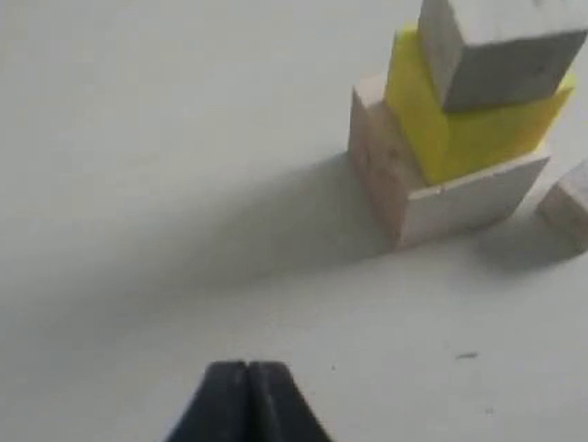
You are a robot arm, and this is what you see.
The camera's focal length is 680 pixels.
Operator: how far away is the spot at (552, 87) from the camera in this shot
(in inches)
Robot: About 12.0 in.
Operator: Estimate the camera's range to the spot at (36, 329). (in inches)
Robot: About 16.4 in.
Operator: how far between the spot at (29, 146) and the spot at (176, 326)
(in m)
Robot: About 0.172 m.
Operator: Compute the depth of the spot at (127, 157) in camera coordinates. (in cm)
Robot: About 46.5 cm.
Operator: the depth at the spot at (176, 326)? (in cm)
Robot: About 41.6 cm.
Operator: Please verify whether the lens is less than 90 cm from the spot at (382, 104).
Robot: Yes.
